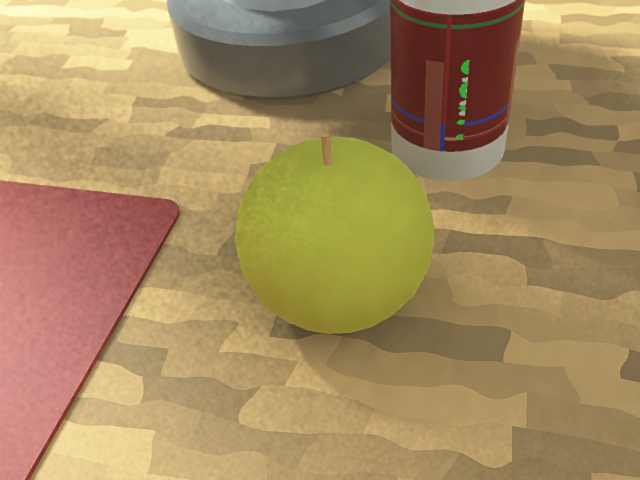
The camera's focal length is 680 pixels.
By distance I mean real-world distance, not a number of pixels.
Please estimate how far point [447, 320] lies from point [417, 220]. 4.6 centimeters.
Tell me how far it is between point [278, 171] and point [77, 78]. 20.9 centimeters.
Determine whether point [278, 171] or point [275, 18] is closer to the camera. Point [278, 171].
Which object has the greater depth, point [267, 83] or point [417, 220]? Point [267, 83].
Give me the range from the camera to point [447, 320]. 23.0 centimeters.
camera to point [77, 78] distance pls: 36.4 centimeters.
